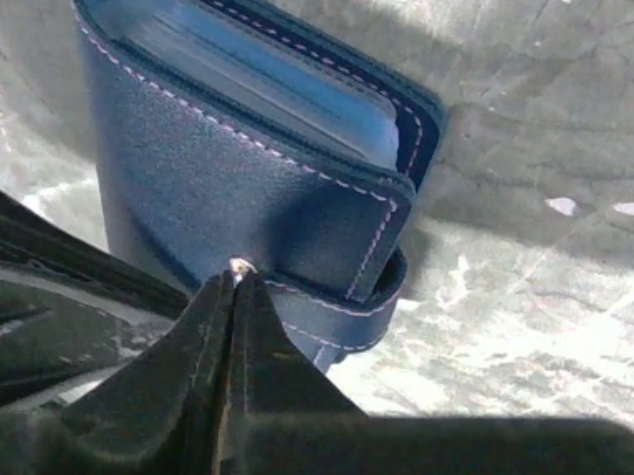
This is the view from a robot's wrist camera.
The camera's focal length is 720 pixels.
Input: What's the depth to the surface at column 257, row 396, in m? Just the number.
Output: 0.08
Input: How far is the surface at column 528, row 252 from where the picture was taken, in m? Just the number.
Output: 0.14
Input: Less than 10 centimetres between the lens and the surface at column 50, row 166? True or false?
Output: false
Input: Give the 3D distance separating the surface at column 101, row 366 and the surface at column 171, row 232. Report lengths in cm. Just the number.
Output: 5
